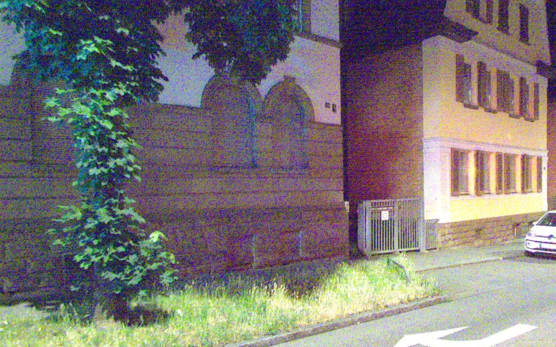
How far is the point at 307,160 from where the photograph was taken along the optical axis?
10812 mm

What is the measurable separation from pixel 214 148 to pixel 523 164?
15.1m

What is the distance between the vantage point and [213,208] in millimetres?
8951

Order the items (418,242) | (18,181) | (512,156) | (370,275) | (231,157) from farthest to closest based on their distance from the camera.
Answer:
(512,156)
(418,242)
(231,157)
(370,275)
(18,181)

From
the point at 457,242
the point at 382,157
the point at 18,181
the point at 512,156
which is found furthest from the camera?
the point at 512,156

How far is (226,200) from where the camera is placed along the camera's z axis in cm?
919

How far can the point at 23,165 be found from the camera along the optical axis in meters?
6.76

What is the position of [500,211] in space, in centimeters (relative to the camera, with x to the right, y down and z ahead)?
(848, 142, 1738)

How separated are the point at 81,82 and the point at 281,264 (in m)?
6.34

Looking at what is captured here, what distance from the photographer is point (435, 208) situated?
1485cm

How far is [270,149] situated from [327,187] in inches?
78.5

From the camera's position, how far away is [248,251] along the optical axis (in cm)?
957

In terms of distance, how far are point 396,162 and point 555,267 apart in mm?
5929

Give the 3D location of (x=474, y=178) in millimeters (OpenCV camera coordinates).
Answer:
(7010, 189, 16290)

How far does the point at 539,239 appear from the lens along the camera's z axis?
45.4 feet

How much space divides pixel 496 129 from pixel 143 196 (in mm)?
14208

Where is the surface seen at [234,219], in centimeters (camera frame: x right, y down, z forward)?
(-89, 91, 919)

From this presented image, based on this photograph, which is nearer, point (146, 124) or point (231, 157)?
point (146, 124)

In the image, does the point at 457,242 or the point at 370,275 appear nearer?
the point at 370,275

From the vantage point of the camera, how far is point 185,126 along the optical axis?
863cm

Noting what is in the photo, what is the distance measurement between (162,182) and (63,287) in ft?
7.83

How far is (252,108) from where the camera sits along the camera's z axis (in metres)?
9.85

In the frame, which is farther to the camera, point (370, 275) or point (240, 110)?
point (240, 110)
